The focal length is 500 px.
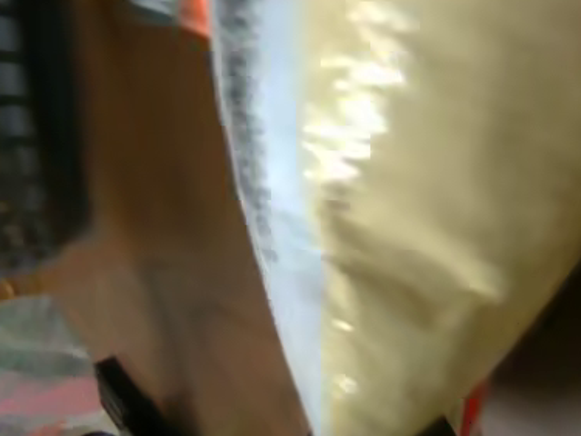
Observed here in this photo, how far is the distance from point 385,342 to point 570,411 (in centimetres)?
11.1

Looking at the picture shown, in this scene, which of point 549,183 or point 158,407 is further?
point 158,407

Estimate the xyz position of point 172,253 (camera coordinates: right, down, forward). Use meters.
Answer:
(-0.087, 0.027, 0.398)

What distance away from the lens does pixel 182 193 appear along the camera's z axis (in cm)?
36.0

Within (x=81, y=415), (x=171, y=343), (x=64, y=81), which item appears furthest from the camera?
(x=81, y=415)

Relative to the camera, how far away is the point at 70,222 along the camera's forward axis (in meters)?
0.544

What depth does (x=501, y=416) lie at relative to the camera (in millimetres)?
174

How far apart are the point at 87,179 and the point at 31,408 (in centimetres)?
65.8

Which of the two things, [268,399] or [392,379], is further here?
[268,399]

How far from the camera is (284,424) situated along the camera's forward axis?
312 millimetres

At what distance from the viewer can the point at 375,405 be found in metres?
0.077

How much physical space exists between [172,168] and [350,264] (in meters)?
0.294

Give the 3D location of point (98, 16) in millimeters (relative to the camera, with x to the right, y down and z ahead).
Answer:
(-144, -154, 412)

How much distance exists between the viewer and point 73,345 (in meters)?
1.005

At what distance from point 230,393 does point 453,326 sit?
12.41 inches

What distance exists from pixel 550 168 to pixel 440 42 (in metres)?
0.032

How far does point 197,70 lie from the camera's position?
0.996ft

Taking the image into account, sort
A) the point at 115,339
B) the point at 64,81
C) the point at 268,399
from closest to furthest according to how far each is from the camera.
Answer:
the point at 268,399 < the point at 64,81 < the point at 115,339

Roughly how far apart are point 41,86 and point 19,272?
188 mm

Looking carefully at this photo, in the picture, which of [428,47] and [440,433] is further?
[428,47]

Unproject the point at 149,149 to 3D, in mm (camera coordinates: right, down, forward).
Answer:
(-101, -50, 389)

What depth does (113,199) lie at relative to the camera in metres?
0.483

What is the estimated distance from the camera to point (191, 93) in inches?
12.48
